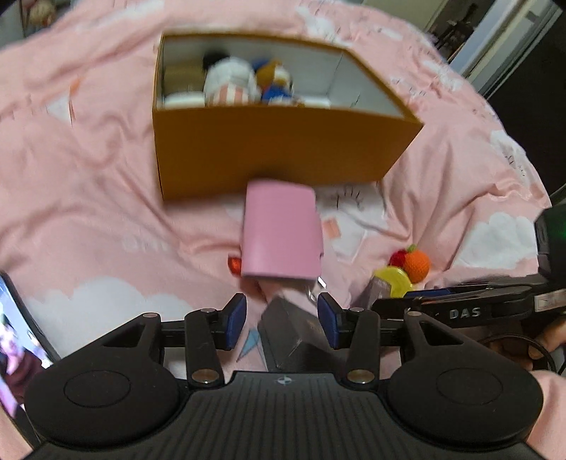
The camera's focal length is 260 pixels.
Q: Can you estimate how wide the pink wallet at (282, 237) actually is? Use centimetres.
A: approx. 7.5 centimetres
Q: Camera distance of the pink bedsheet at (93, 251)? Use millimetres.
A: approx. 142 millimetres
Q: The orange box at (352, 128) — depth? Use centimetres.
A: approx. 24.1 centimetres
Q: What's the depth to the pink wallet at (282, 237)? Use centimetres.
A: approx. 23.7 centimetres
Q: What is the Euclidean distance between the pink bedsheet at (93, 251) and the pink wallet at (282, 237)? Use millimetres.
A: approx. 158 millimetres
